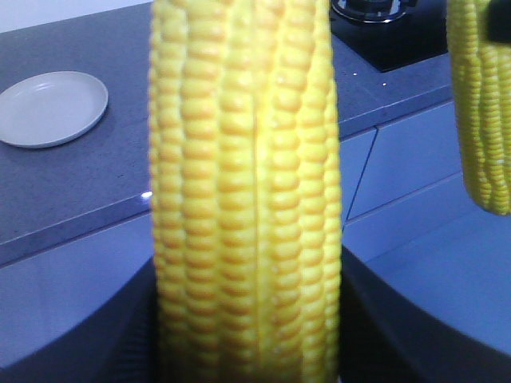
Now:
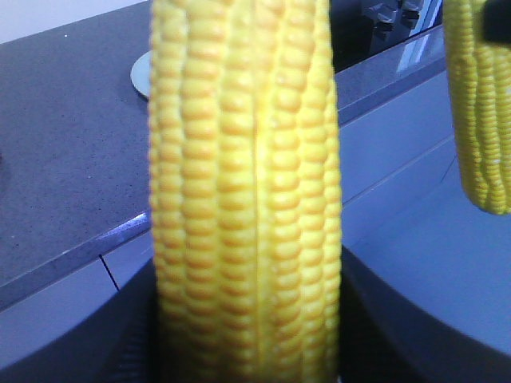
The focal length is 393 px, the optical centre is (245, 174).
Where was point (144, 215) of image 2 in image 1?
hidden
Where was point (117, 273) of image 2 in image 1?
hidden
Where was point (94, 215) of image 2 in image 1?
hidden
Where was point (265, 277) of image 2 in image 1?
moved
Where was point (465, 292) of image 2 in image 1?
[506, 298]
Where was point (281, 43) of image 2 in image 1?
moved
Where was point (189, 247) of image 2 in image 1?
moved
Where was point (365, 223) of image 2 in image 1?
[411, 215]
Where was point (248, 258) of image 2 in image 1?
moved
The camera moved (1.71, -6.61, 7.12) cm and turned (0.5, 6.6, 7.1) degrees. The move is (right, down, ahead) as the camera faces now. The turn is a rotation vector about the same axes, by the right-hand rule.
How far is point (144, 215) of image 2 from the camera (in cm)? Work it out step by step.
Same point in image 1: hidden, so can't triangulate
Depth by eye ≈ 51.7 cm
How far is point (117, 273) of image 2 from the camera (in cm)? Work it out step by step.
Same point in image 1: hidden, so can't triangulate
Depth by eye ≈ 56.7 cm
